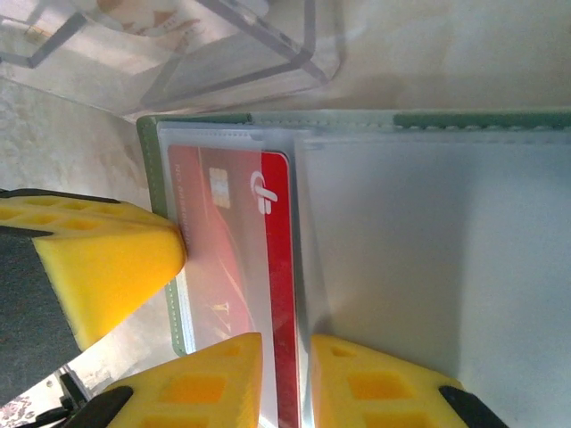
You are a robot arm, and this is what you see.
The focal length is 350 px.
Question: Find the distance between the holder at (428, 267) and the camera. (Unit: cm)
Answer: Maybe 6.5cm.

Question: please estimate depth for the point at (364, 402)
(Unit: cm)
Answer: It's about 5.9cm away.

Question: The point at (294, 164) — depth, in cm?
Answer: Roughly 7.7cm from the viewpoint.

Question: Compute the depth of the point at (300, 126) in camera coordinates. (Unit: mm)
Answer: 80mm from the camera.

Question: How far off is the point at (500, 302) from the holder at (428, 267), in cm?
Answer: ~1.3cm

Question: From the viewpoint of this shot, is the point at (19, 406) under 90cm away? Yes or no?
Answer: Yes.

